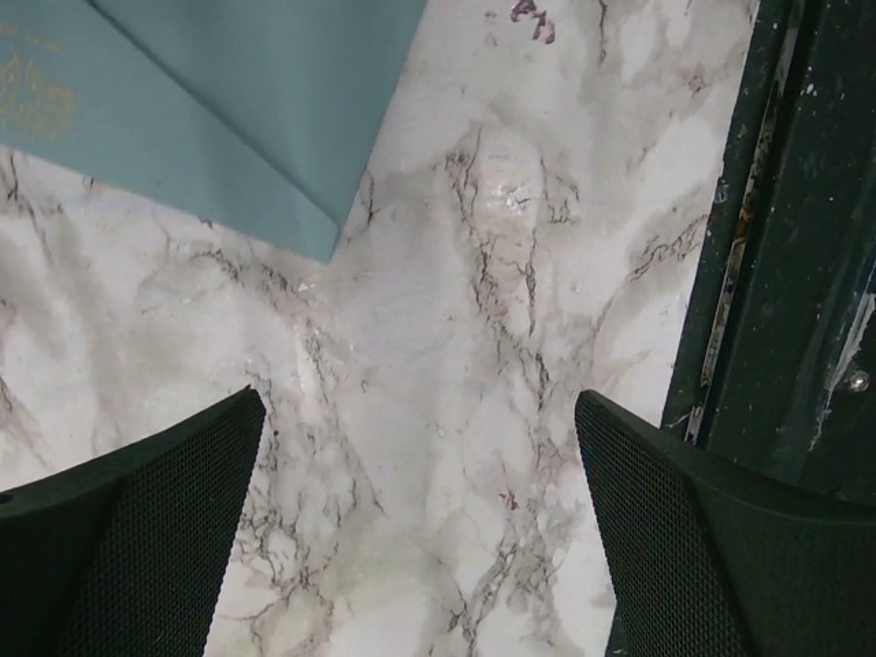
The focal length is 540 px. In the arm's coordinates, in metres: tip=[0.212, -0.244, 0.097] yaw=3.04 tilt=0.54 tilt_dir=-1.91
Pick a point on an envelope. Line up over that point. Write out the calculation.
Envelope: pixel (229, 110)
Where the gripper would land: (399, 312)
Gap right in the image ≈ -0.058 m
Gap up in the image ≈ 0.079 m
Image right, in the arm's axes = (cos(yaw), sin(yaw)) = (cos(3.04), sin(3.04)) = (-0.995, 0.101)
Image up, in the arm's axes = (-sin(yaw), cos(yaw)) = (-0.101, -0.995)
Move = gap right · image right + gap up · image up = -0.058 · (-0.995, 0.101) + 0.079 · (-0.101, -0.995) = (0.050, -0.084) m
Goal = tip + move = (0.212, -0.244) + (0.050, -0.084) = (0.262, -0.328) m
Distance to move = √(0.050² + (-0.084)²) = 0.098 m
Lined up already (within 0.02 m)? 0.098 ≥ 0.02, so no
